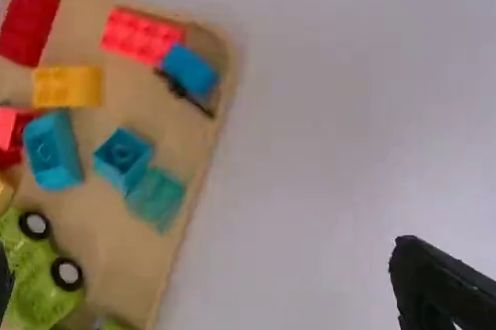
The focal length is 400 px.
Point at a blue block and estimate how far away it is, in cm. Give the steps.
Location: (47, 135)
Edges: (42, 116), (62, 188)
Apparent span = √((62 - 42)² + (188 - 116)²) = 75 px
Physical span ≈ 5.9 cm
Distance = focal length · physical span / apparent span = 400 · 5.9 / 75 = 31.5 cm
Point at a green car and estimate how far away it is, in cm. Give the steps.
Location: (47, 287)
Edges: (28, 211), (51, 326)
Apparent span = √((51 - 28)² + (326 - 211)²) = 117 px
Physical span ≈ 9.3 cm
Distance = focal length · physical span / apparent span = 400 · 9.3 / 117 = 31.8 cm
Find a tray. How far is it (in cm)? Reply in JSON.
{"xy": [126, 259], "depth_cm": 31.1}
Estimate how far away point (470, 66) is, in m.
0.23
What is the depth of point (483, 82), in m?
0.23
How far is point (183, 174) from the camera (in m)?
0.29
